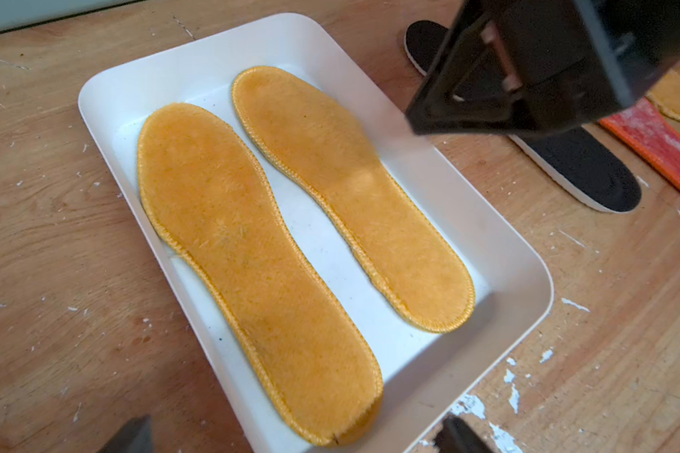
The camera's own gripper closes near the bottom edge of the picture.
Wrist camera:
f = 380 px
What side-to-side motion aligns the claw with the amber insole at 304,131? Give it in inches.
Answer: right by 0.5
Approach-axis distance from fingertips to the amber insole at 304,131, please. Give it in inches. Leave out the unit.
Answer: 8.5
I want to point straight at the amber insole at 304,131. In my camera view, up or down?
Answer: up
